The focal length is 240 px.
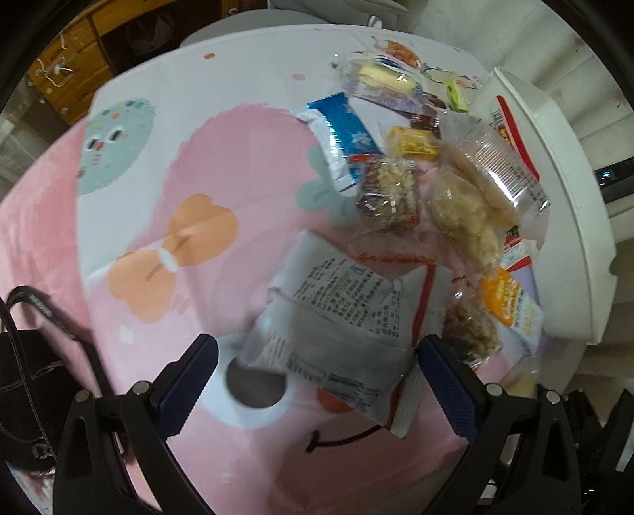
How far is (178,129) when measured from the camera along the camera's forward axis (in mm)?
160

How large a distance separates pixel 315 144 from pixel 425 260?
12.6 centimetres

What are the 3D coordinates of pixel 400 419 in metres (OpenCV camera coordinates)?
(0.044, 0.078, 0.104)

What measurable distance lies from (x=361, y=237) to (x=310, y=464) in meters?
0.177

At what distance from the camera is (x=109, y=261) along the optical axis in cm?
13.8

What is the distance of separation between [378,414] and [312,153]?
0.180m

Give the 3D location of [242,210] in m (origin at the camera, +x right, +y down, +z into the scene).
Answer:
(-0.050, -0.040, 0.160)

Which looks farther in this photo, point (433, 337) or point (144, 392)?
point (433, 337)

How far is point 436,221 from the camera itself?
17.5 centimetres

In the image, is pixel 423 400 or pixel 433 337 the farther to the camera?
pixel 423 400

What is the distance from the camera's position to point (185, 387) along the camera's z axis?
77mm

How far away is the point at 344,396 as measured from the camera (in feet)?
0.330

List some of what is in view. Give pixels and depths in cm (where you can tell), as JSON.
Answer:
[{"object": "grey snack packet", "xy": [340, 324]}, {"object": "pink cartoon cloth", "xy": [221, 158], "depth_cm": 16.2}, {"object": "black bag", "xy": [28, 381]}, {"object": "blue wrapper", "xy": [337, 135], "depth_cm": 15.6}]

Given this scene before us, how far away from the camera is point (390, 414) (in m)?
0.103

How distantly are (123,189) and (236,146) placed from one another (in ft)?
0.338

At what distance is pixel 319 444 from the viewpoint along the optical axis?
0.145 m

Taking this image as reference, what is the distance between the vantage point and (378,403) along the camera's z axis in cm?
10.1
